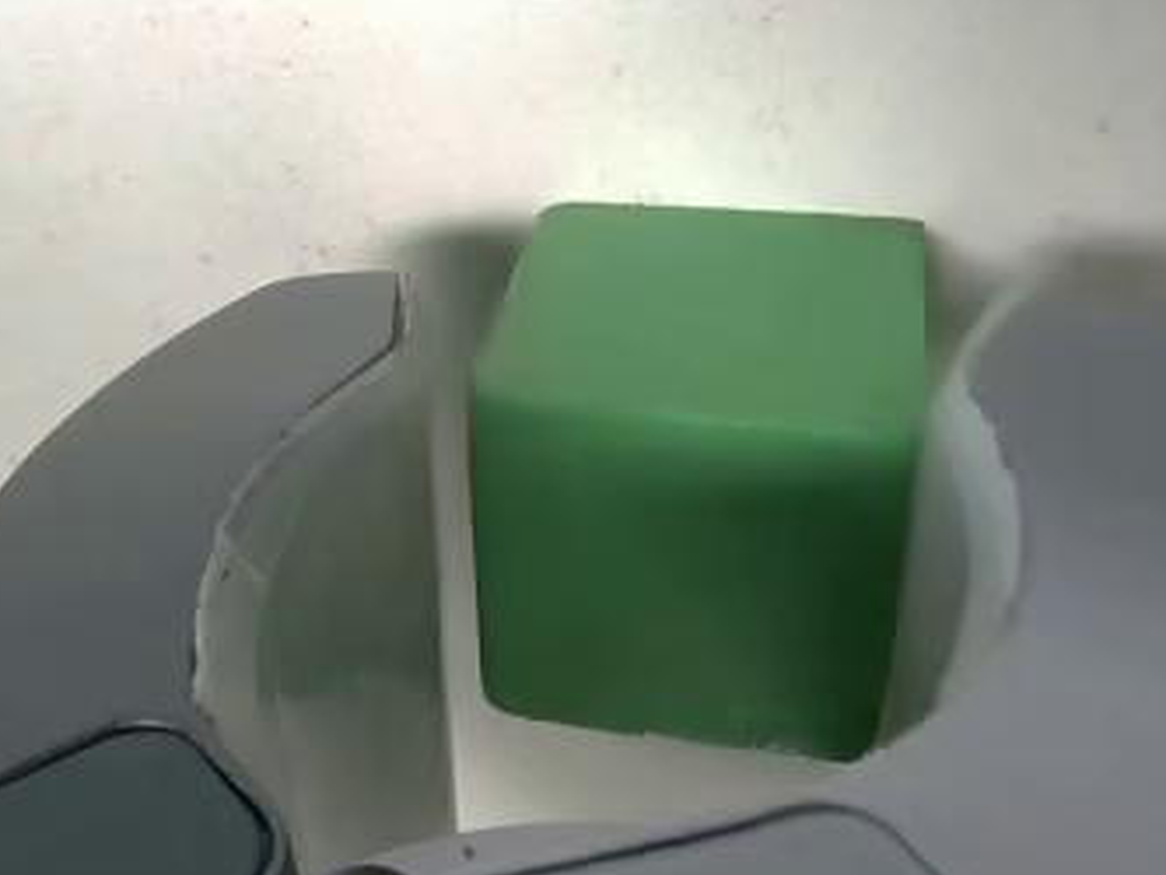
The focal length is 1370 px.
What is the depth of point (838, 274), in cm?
13.1
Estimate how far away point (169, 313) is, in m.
0.174
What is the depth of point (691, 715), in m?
0.123
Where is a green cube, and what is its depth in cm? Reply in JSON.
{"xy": [695, 376], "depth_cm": 11.6}
